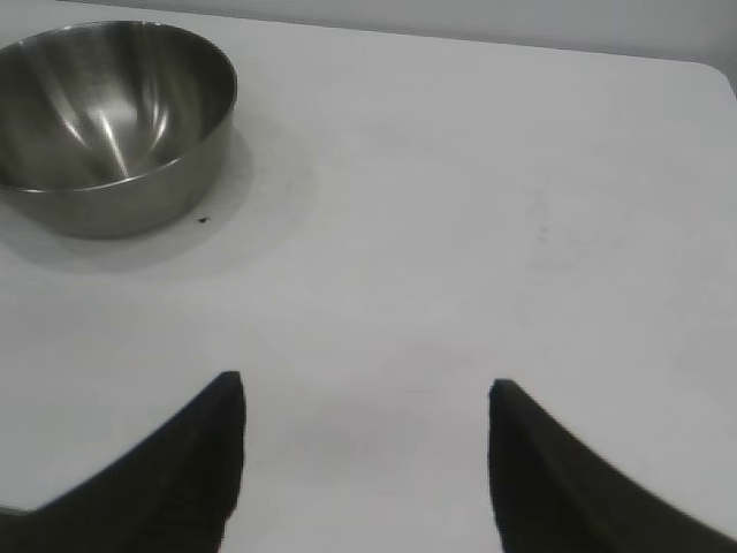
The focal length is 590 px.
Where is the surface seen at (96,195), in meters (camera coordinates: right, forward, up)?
(-0.163, 0.352, 0.040)

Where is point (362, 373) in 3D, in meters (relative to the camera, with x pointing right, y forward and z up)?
(-0.006, 0.353, -0.066)

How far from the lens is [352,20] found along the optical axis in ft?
1.973

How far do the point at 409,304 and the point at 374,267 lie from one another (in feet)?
0.122

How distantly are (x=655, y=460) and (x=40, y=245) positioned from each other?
0.413 metres

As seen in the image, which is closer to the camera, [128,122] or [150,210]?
[150,210]

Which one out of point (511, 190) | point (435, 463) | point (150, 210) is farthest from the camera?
point (511, 190)

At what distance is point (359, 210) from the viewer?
1.422ft

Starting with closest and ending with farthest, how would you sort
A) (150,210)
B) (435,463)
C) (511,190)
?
(435,463) → (150,210) → (511,190)

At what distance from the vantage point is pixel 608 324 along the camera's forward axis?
376 mm

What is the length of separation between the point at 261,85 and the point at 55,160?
0.182 metres

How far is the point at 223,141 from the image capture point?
39.8 centimetres

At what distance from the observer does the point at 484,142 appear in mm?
483

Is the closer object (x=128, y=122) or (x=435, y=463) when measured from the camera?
(x=435, y=463)

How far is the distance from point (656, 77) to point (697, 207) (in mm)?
167

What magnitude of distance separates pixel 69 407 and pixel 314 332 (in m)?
0.145

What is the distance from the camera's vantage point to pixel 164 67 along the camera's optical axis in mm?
450

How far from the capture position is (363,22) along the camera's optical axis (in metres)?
0.601

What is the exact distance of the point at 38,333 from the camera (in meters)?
0.370

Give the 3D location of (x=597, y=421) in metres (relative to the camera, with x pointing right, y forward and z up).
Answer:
(0.127, 0.337, -0.089)

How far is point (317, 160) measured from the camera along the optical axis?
468 mm

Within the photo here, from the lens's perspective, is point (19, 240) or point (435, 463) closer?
point (435, 463)

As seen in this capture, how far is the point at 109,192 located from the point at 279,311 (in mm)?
123
